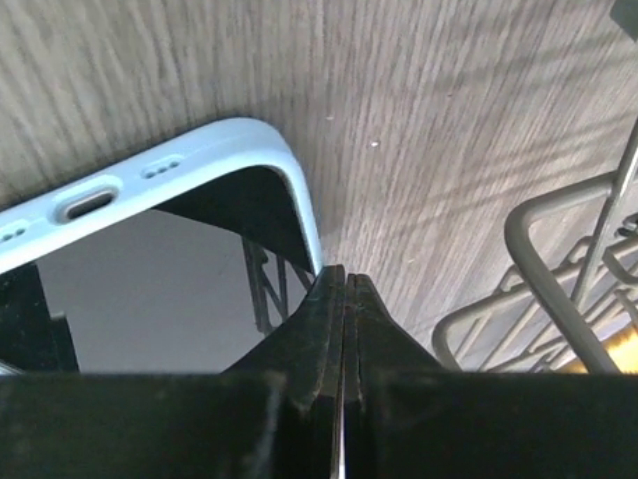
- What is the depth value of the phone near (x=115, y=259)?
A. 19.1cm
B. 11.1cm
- B.
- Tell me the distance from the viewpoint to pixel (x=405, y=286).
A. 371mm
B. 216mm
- B.
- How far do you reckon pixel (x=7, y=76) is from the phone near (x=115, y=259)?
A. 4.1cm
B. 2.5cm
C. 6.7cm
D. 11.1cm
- A.
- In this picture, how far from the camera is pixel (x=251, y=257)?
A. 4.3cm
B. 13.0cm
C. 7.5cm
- B.
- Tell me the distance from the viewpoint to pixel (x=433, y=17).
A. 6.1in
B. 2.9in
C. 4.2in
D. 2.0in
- C.
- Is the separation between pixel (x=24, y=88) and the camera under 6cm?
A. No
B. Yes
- A.
